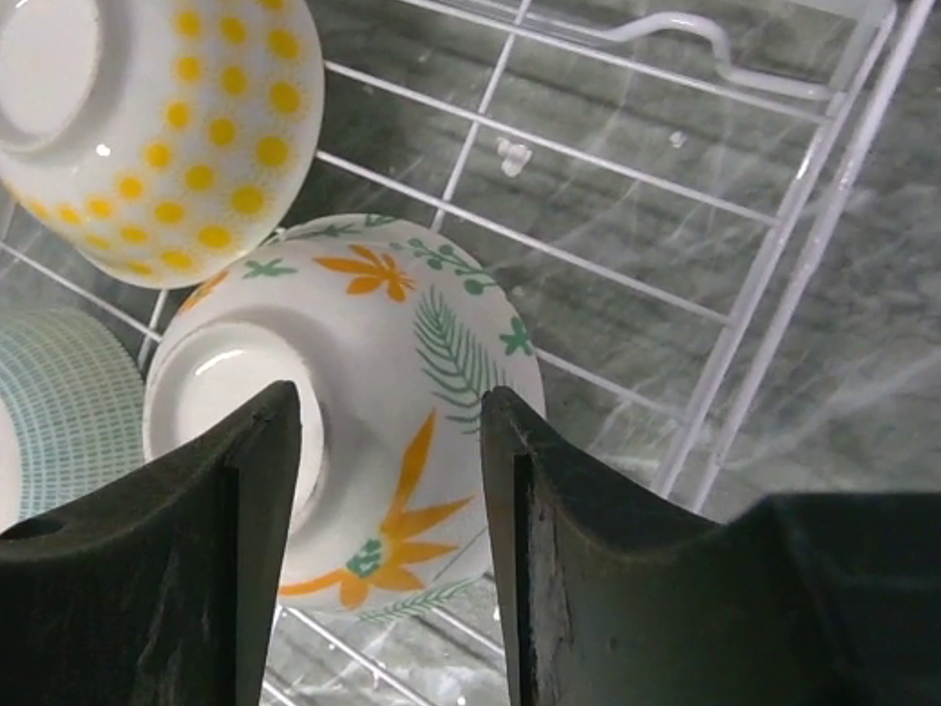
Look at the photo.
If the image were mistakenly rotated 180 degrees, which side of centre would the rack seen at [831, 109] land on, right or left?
left
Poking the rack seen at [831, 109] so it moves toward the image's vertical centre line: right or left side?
right
